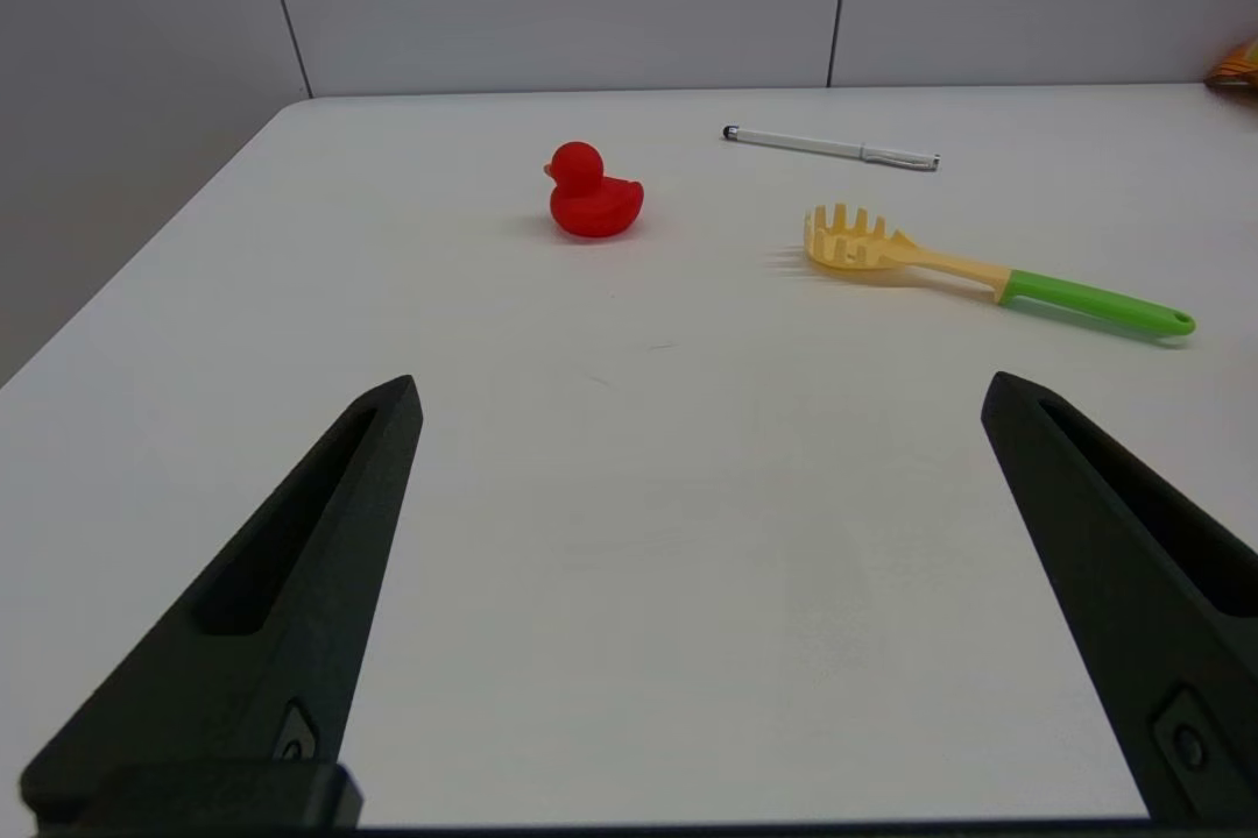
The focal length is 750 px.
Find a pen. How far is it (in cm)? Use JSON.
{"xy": [916, 161], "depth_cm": 47.3}
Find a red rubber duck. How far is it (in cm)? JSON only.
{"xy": [594, 201], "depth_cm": 39.0}
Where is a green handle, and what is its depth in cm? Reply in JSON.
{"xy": [1123, 310], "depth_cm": 32.3}
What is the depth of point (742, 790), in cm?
18.4
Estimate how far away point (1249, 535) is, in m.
0.243
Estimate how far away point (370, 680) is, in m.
0.208
